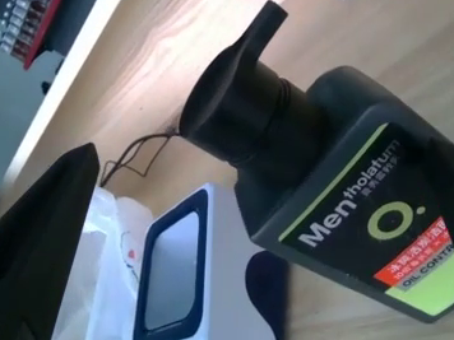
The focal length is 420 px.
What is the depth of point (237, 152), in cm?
12.0
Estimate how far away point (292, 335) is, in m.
0.242
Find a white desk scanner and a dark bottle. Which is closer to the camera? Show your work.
White desk scanner: pixel (212, 298), depth ≈ 21.8 cm
Dark bottle: pixel (323, 147), depth ≈ 12.2 cm
Compare the depths: 12.2 < 21.8
Answer: dark bottle
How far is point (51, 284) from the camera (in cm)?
8.6
